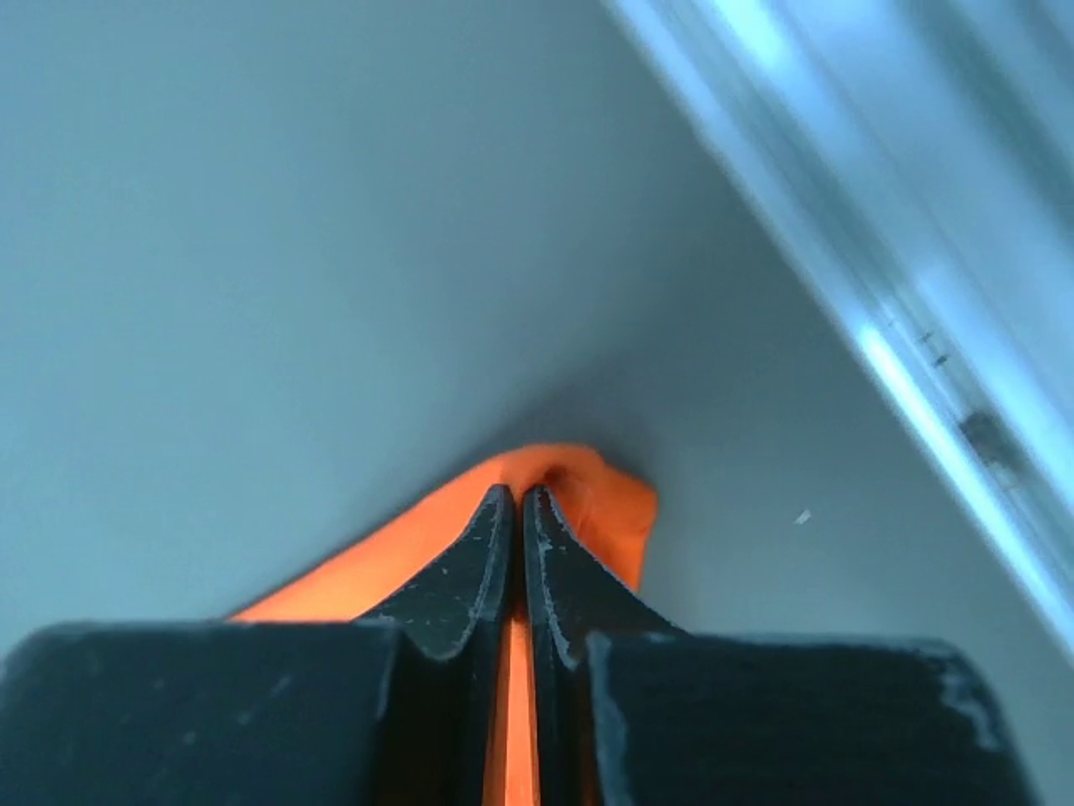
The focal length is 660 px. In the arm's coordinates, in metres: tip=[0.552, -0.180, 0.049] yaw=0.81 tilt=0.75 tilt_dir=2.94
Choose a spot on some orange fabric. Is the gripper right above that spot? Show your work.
Orange fabric: pixel (609, 507)
Spot straight below the gripper: (550, 475)
Offset right in the image ≈ 0.015 m
Offset up in the image ≈ -0.006 m
Image right, in the arm's axes = (cos(yaw), sin(yaw)) = (cos(0.81), sin(0.81)) = (0.689, 0.724)
Image up, in the arm's axes = (-sin(yaw), cos(yaw)) = (-0.724, 0.689)
Move = offset right · image right + offset up · image up = 0.015 · (0.689, 0.724) + (-0.006) · (-0.724, 0.689) = (0.015, 0.007) m
New position = tip + move = (0.552, -0.180) + (0.015, 0.007) = (0.567, -0.173) m
Distance to move = √(0.015² + 0.007²) = 0.017 m
Lined up (within 0.02 m)? 0.017 < 0.02, so yes
